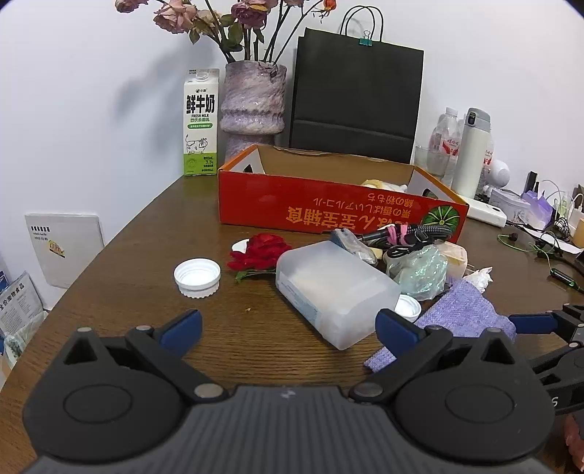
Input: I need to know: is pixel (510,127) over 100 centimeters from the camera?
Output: No
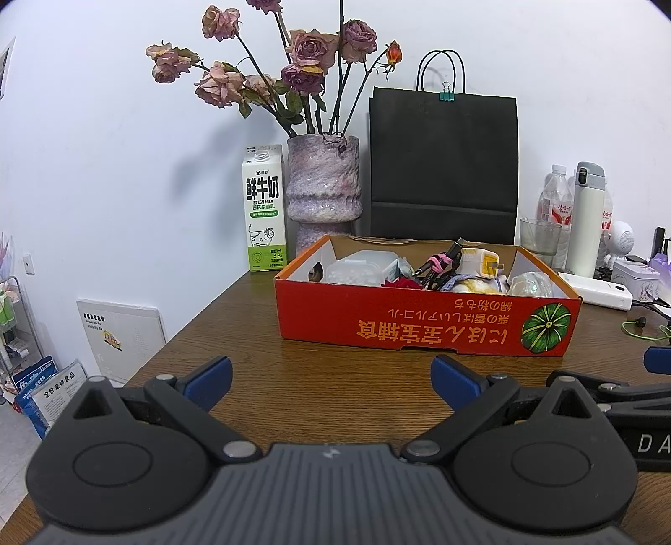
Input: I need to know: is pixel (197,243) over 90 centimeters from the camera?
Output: No
